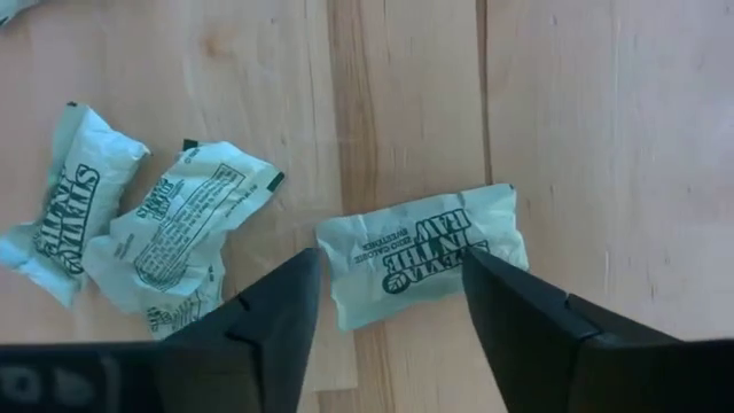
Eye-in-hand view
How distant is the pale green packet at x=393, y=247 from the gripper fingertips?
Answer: 7 mm
